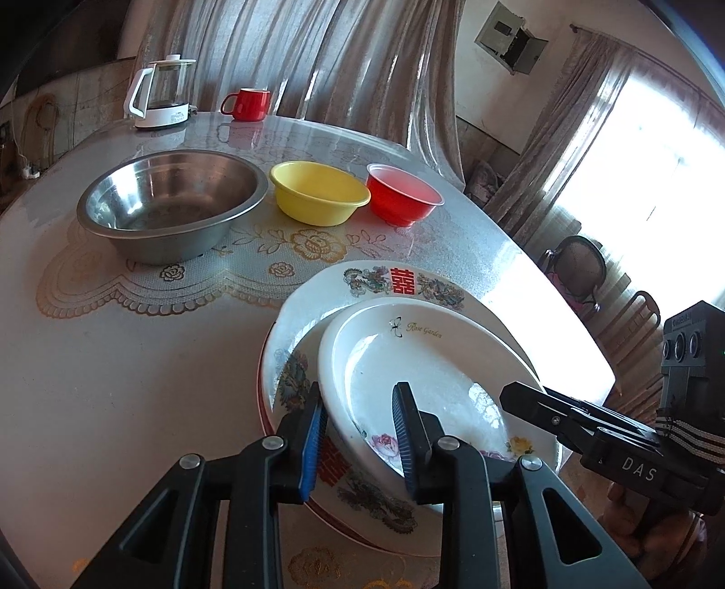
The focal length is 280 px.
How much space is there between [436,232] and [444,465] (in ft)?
1.25

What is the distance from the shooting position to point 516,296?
366 mm

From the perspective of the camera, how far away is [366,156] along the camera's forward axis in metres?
0.57

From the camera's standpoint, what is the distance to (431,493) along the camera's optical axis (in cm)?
6.5

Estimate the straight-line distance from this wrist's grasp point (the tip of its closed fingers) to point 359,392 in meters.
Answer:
0.009

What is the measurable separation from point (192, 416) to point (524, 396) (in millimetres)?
187

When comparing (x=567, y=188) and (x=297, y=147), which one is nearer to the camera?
(x=297, y=147)

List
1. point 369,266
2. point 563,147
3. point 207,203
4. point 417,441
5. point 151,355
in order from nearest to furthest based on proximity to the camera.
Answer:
point 417,441, point 151,355, point 369,266, point 207,203, point 563,147

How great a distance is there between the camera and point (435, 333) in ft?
0.58

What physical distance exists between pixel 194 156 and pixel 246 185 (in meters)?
0.07

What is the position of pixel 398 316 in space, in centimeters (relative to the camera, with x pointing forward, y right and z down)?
(16.8, 2.3, 0.0)

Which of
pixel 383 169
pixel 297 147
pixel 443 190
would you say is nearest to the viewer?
pixel 383 169

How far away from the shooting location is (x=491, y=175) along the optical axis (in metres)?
2.23

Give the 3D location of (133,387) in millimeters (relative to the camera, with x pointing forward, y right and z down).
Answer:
(118, -133, 41)

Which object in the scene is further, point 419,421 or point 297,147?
point 297,147

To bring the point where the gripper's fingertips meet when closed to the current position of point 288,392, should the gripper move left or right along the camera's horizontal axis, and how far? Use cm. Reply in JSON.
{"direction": "left", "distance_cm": 3.2}

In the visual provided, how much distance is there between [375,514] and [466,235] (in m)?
0.45

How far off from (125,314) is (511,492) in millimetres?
229

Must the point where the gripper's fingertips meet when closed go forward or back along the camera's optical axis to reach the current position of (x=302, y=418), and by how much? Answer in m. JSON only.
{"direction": "back", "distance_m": 0.039}

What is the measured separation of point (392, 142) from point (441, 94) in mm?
1222

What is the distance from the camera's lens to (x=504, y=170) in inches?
89.77

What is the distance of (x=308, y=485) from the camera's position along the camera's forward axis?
6.9 centimetres

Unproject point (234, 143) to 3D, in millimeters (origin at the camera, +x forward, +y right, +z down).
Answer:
(401, -230, -316)

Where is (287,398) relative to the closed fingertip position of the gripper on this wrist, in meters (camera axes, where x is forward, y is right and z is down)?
(-0.014, -0.032, 0.002)

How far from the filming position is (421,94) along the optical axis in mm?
1382

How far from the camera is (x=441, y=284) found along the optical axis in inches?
8.77
